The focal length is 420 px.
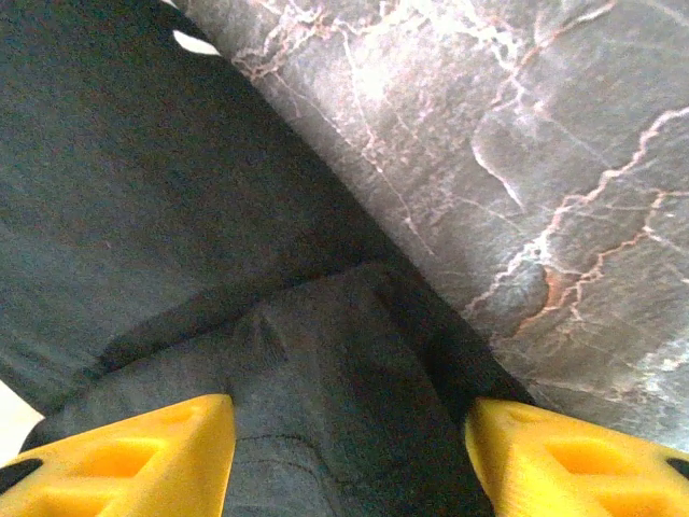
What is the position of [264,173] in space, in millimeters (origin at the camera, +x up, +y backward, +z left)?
(16, -84, 17)

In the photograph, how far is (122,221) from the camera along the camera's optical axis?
4.10 inches

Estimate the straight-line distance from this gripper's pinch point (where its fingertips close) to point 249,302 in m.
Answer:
0.036

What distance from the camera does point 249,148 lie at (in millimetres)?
82

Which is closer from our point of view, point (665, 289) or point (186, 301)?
point (665, 289)

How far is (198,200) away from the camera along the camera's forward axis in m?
0.093

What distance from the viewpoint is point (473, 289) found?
0.080 metres

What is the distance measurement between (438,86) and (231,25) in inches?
1.48

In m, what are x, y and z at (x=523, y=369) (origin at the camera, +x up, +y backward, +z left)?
(-0.023, -0.085, -0.036)

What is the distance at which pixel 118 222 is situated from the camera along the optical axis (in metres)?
0.105

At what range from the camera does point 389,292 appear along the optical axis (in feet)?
0.270

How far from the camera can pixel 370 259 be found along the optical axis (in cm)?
8.6

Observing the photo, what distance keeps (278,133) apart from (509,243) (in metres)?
0.046

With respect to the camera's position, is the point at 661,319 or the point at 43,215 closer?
the point at 661,319

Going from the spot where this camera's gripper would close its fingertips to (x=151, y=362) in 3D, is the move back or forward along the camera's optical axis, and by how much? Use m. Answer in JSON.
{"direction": "forward", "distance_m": 0.036}

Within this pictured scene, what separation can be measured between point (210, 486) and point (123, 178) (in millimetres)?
69

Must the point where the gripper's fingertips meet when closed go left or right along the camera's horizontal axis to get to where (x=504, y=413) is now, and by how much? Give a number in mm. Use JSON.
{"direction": "right", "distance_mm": 29}

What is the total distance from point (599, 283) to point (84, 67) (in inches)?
4.09

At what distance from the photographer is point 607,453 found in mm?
67

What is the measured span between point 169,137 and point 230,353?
5.4cm

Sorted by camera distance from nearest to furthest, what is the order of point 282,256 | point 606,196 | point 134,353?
1. point 606,196
2. point 282,256
3. point 134,353

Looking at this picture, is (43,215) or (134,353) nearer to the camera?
(43,215)

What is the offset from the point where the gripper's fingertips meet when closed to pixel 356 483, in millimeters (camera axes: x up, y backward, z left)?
(-6, 19, -1)

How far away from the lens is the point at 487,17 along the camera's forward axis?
0.056 metres

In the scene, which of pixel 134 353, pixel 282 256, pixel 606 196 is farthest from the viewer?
pixel 134 353

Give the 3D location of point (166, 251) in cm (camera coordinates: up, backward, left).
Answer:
(0.1, -10.4, 4.5)
